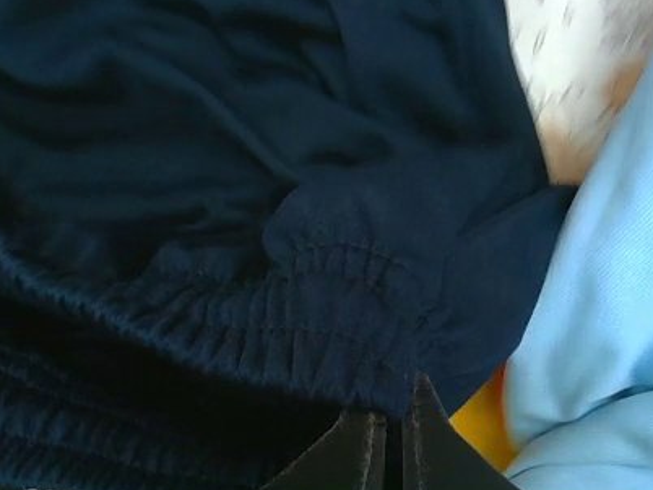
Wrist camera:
Operator: So how far away from us is point 333,284 in this picture in millimeters? No need to be exact.
Robot: 160 millimeters
Operator: So how far away from us is point 77,406 in this picture in millimeters? No need to be exact.
Robot: 179 millimeters
Operator: So how far away from us is point 570,117 in this picture in millimeters? No need to be exact.
Robot: 255 millimeters
Operator: So how far away from us is point 366,133 in this picture in millimeters? No need to be exact.
Robot: 231 millimeters
Operator: So how far away from us is point 614,200 in this picture in millimeters? No need to be exact.
Robot: 189 millimeters
